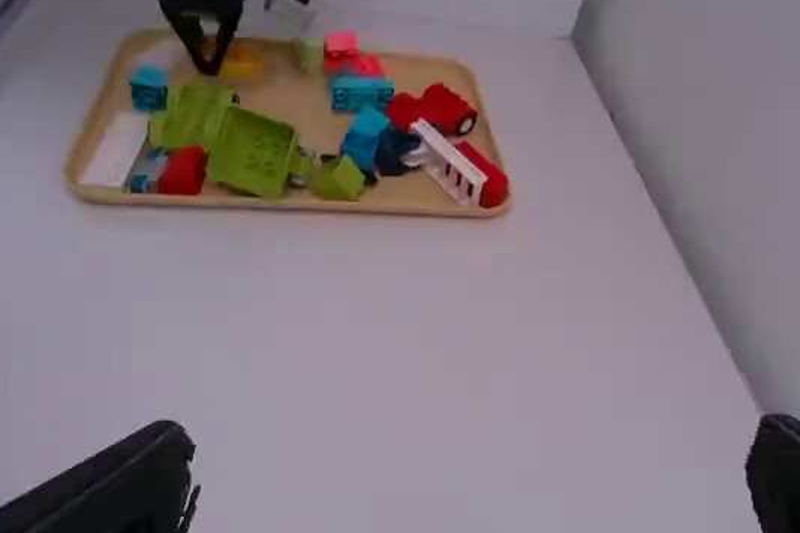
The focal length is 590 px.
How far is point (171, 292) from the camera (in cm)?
42.3
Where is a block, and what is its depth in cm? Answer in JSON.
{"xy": [149, 80], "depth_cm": 53.2}
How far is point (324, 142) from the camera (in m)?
0.57
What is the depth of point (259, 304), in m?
0.43
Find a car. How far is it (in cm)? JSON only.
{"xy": [442, 108], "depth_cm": 61.2}
